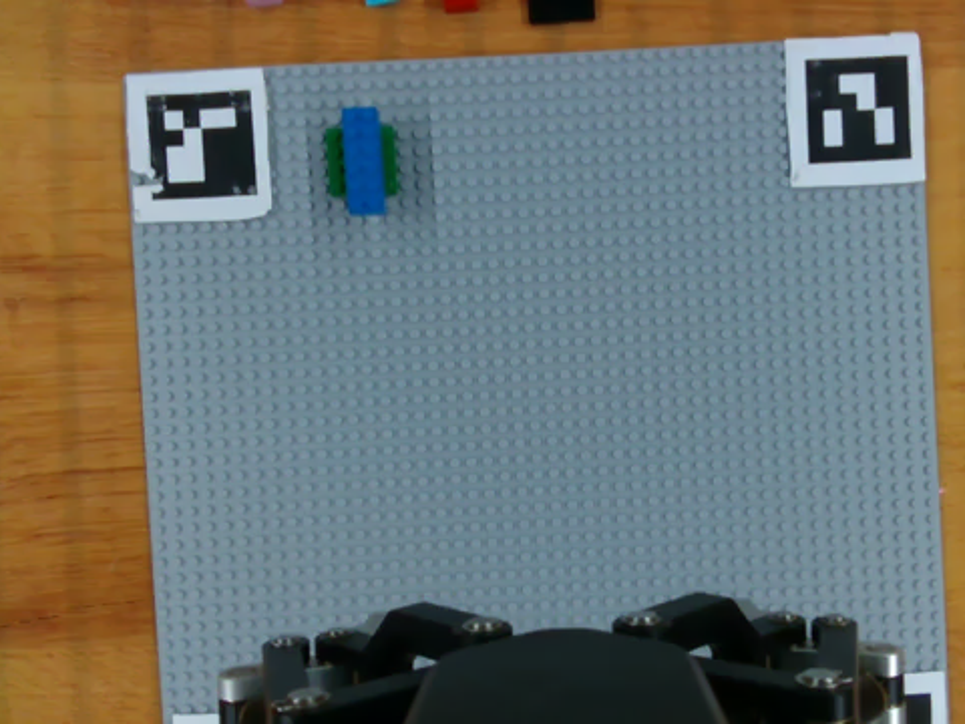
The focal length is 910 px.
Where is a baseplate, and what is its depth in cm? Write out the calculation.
Position in the image: (541, 401)
Edges: (142, 396), (929, 349)
Apparent span = sqrt((929 - 142)**2 + (396 - 349)**2) = 788 px
Real span ~ 38.3 cm
Distance = focal length * real span / apparent span = 910 * 38.3 / 788 = 44.2 cm
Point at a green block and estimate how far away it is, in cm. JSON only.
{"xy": [334, 131], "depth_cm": 43.6}
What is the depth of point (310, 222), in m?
0.44
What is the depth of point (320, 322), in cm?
44.1
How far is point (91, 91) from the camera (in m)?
0.44
